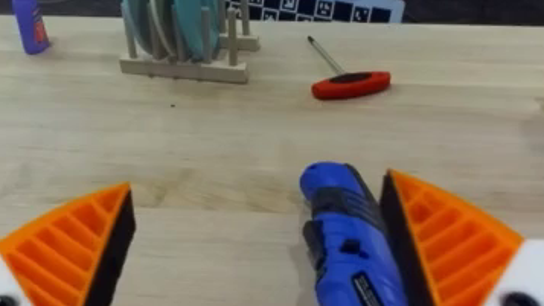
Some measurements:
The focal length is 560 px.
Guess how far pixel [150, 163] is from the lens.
roughly 44.4 cm
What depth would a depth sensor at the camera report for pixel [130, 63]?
roughly 54.9 cm
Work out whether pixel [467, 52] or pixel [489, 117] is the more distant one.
pixel [467, 52]
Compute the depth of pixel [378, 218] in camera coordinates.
roughly 35.7 cm
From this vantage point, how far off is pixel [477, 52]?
roughly 60.2 cm
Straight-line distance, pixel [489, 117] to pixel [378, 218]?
roughly 20.9 cm
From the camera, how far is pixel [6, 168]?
roughly 43.6 cm
